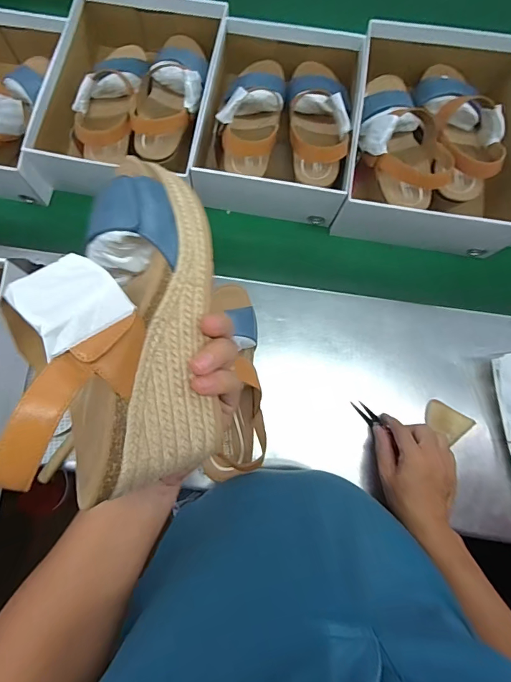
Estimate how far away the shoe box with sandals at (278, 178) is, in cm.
61.1
